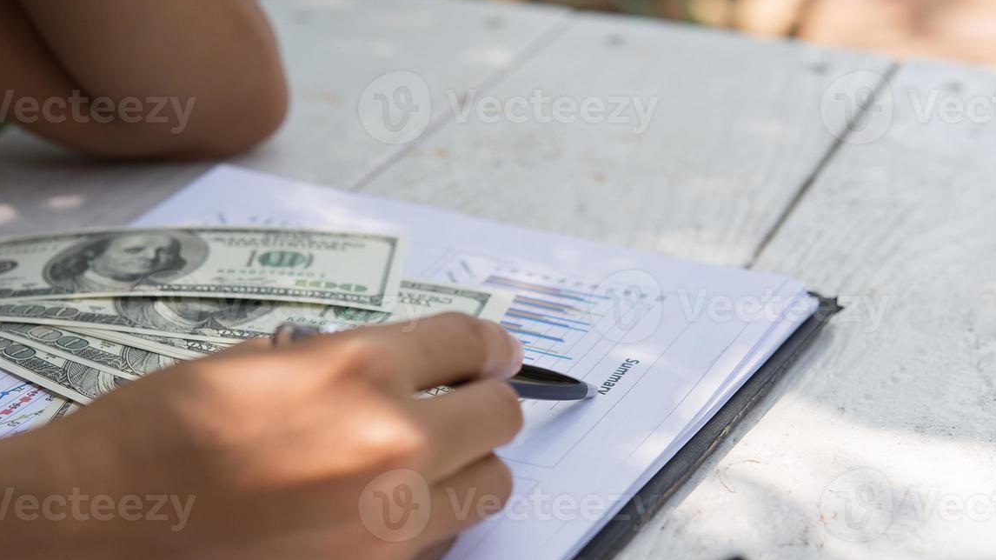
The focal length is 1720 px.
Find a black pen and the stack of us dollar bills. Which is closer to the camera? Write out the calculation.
Black pen: at (518, 383), depth ≈ 48.4 cm
Stack of us dollar bills: at (167, 294), depth ≈ 56.6 cm
Comparison: 48.4 < 56.6
Closer to the camera: black pen
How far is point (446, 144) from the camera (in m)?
0.69
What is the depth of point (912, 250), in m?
0.59
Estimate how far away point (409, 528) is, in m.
0.44
